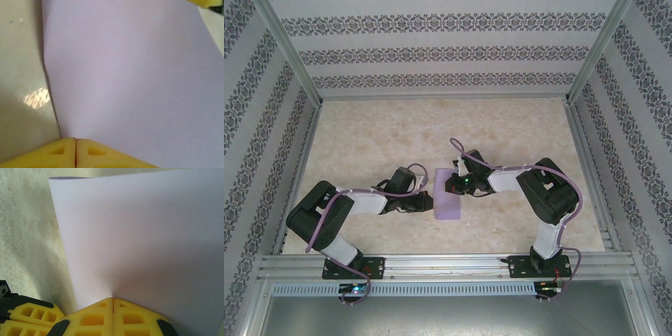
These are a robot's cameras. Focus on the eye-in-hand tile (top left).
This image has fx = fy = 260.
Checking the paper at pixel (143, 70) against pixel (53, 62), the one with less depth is pixel (53, 62).
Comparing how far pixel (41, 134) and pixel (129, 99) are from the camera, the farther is pixel (129, 99).
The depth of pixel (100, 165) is 74mm.
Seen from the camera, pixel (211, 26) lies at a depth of 179mm.
